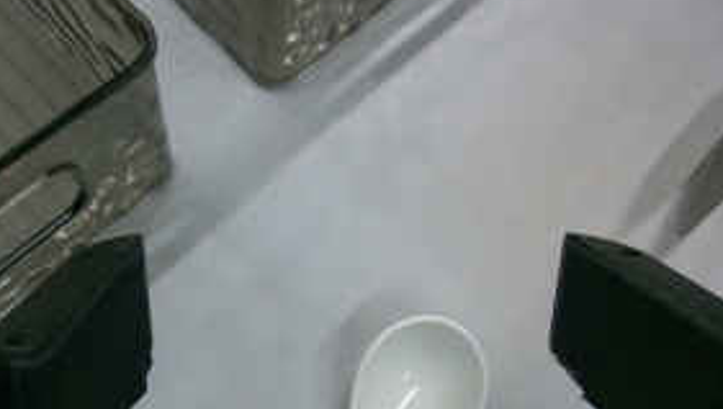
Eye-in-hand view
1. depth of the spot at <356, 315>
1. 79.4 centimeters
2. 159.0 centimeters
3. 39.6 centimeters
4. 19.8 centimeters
4
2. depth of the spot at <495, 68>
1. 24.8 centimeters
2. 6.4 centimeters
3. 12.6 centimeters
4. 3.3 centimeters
1
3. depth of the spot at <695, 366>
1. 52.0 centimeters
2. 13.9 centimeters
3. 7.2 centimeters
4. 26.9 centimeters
3
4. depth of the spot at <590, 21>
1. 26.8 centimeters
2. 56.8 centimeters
1
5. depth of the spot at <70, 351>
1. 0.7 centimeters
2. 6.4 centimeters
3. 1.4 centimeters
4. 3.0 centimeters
2
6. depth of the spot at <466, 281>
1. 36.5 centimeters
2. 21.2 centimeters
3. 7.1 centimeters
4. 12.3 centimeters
2
